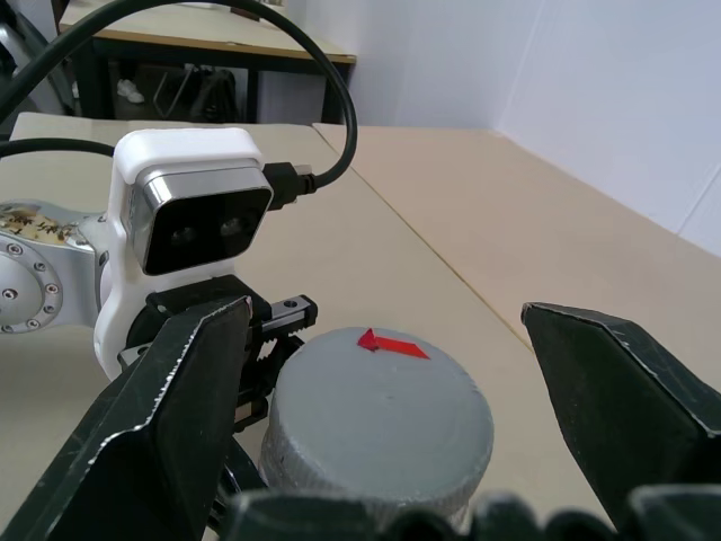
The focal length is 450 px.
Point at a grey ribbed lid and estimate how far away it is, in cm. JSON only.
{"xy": [377, 423], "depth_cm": 9.2}
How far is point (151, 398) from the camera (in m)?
0.061
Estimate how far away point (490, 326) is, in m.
0.364
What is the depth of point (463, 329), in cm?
35.5
